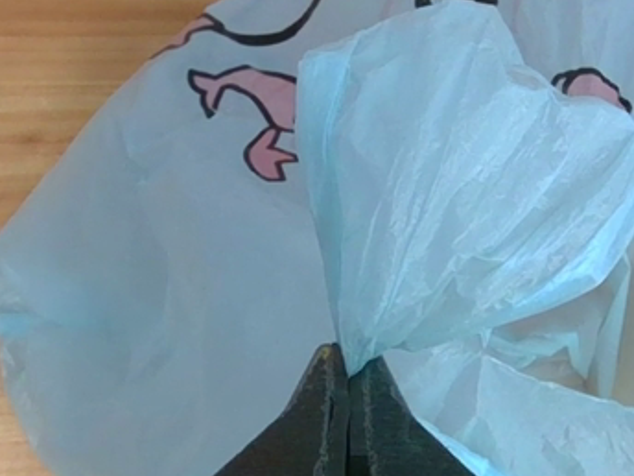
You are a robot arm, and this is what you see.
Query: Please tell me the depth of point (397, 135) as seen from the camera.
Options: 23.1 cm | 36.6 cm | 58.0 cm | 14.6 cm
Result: 14.6 cm
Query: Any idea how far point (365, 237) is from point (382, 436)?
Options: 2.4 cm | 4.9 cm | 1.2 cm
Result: 4.9 cm
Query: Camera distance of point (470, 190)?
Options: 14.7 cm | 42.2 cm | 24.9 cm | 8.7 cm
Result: 14.7 cm
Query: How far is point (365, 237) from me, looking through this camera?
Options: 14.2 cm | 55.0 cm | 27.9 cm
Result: 14.2 cm
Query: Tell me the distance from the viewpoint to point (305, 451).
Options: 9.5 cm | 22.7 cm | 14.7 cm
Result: 9.5 cm
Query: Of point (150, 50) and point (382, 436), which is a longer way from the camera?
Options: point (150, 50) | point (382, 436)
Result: point (150, 50)
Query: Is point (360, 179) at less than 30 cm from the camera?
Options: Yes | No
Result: Yes
